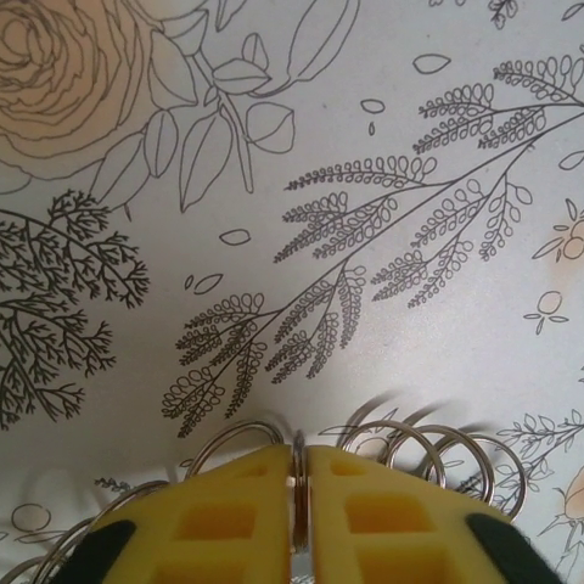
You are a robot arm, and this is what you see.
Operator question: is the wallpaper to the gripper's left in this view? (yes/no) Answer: yes
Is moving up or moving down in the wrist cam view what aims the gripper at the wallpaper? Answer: up
